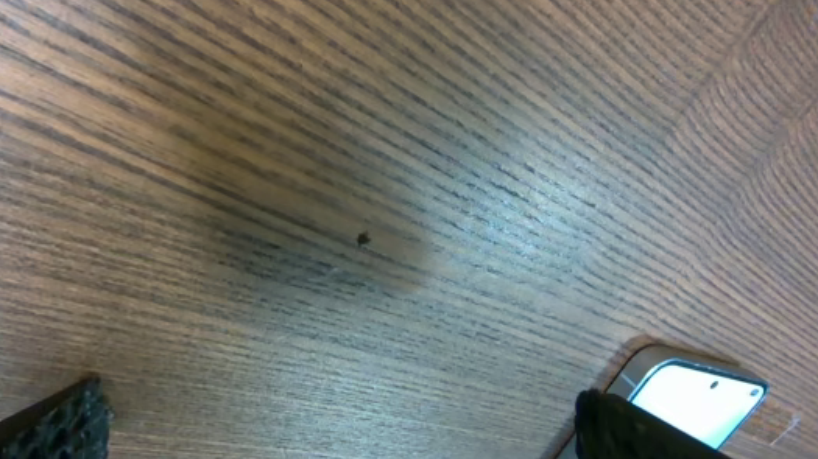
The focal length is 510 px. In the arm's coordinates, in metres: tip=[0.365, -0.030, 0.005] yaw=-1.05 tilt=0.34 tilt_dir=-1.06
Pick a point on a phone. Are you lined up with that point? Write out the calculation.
Phone: pixel (697, 391)
Spot straight below the gripper: (320, 353)
Offset right in the image ≈ 0.123 m
Offset up in the image ≈ -0.043 m
Image right, in the arm's axes = (cos(yaw), sin(yaw)) = (cos(-1.05), sin(-1.05)) = (0.498, -0.867)
Image up, in the arm's axes = (-sin(yaw), cos(yaw)) = (0.867, 0.498)
Move = offset right × image right + offset up × image up = 0.123 × (0.498, -0.867) + (-0.043) × (0.867, 0.498) = (0.024, -0.128) m
New position = tip + move = (0.365, -0.030) + (0.024, -0.128) = (0.389, -0.158) m
Length of the move = √(0.024² + (-0.128)²) = 0.130 m
Lined up (within 0.02 m)? 0.130 ≥ 0.02, so no
